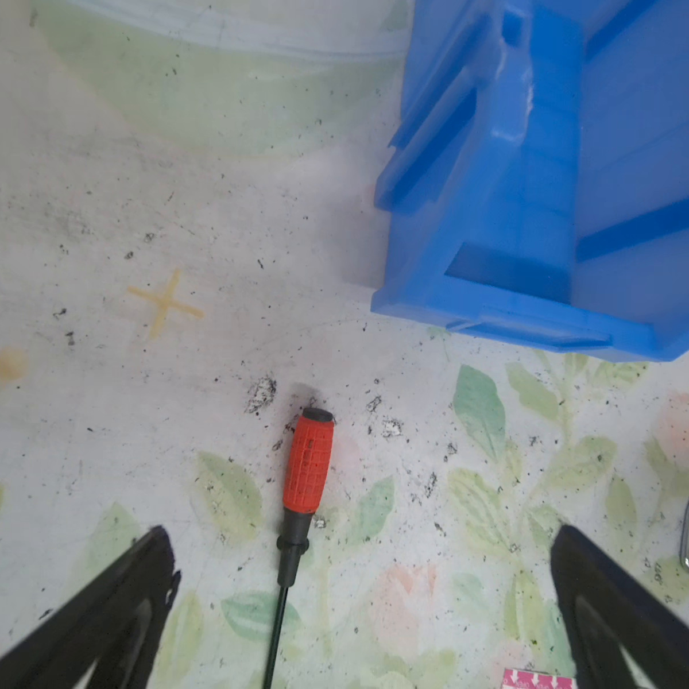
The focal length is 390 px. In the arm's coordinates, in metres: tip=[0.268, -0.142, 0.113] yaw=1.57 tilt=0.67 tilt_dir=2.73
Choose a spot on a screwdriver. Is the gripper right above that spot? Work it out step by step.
Screwdriver: at (311, 448)
Going straight down, the gripper lands at: (306, 481)
Offset right in the picture ≈ 0.002 m
Offset up in the picture ≈ 0.014 m
Picture right, in the arm's axes = (cos(yaw), sin(yaw)) = (cos(1.57), sin(1.57)) = (0.001, 1.000)
Picture up, in the arm's axes = (-sin(yaw), cos(yaw)) = (-1.000, 0.001)
Move = offset right * picture right + offset up * picture up = 0.002 * (0.001, 1.000) + 0.014 * (-1.000, 0.001) = (-0.014, 0.002) m
Target = tip + move = (0.268, -0.142) + (-0.014, 0.002) = (0.254, -0.140) m
Distance to move = sqrt((-0.014)^2 + 0.002^2) = 0.014 m
Lined up (within 0.02 m)? 0.014 < 0.02, so yes
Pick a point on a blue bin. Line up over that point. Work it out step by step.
Blue bin: at (602, 185)
Going straight down, the gripper lands at: (306, 481)
Offset right in the picture ≈ 0.179 m
Offset up in the picture ≈ 0.154 m
Picture right, in the arm's axes = (cos(yaw), sin(yaw)) = (cos(1.57), sin(1.57)) = (0.001, 1.000)
Picture up, in the arm's axes = (-sin(yaw), cos(yaw)) = (-1.000, 0.001)
Move = offset right * picture right + offset up * picture up = 0.179 * (0.001, 1.000) + 0.154 * (-1.000, 0.001) = (-0.154, 0.179) m
Target = tip + move = (0.268, -0.142) + (-0.154, 0.179) = (0.114, 0.037) m
Distance to move = sqrt((-0.154)^2 + 0.179^2) = 0.236 m
Lined up to begin with (within 0.02 m)? 0.236 >= 0.02, so no
